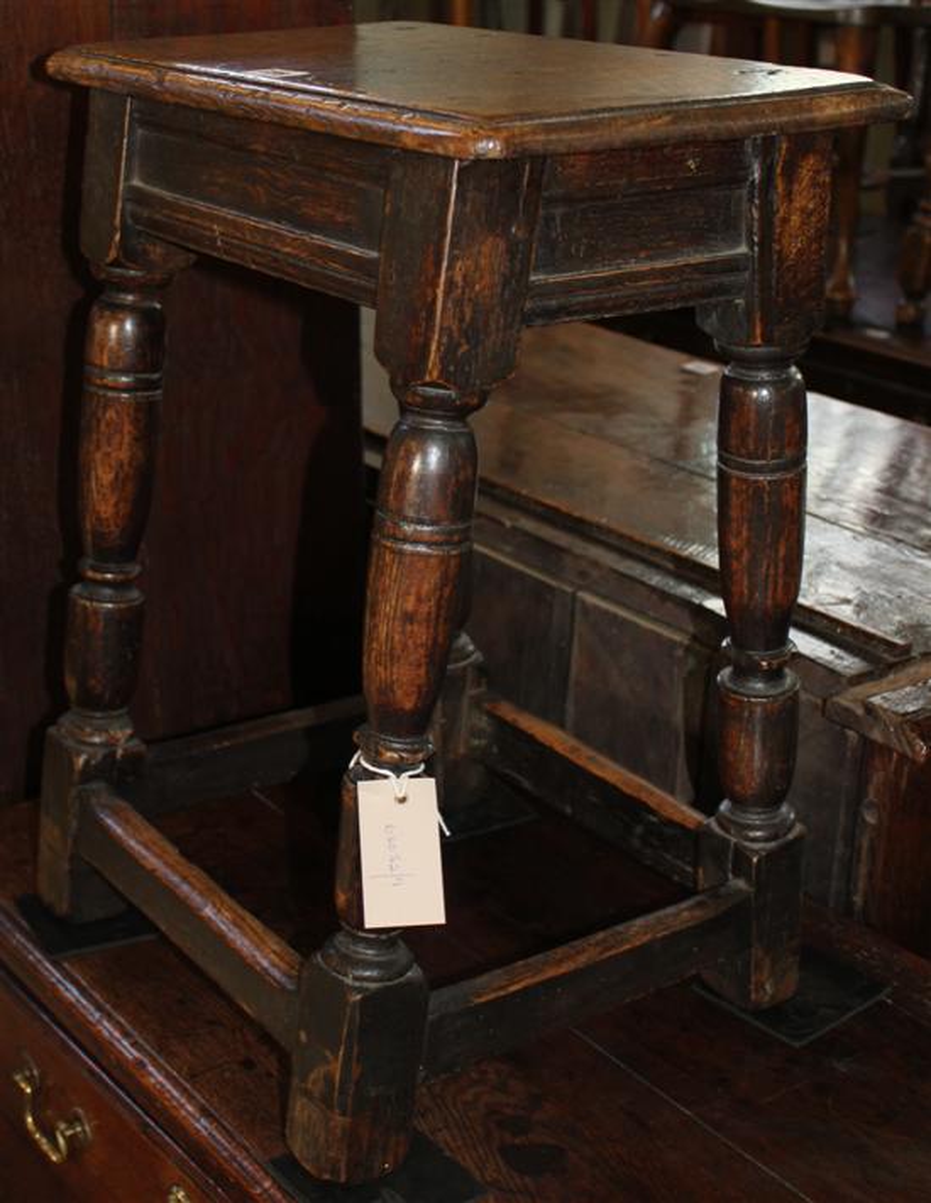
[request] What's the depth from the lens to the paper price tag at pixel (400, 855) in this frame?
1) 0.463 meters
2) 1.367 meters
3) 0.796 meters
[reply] 2)
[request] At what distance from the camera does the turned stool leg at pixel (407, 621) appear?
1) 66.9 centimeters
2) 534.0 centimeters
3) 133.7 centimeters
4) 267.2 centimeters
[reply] 3)
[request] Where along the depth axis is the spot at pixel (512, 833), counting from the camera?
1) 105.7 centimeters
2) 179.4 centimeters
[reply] 2)
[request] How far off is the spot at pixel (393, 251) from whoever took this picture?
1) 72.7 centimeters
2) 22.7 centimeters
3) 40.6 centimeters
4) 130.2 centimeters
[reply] 4)
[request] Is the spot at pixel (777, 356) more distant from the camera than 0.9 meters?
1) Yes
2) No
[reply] 1)
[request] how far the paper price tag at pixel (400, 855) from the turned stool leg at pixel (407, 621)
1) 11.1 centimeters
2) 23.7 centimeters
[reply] 1)
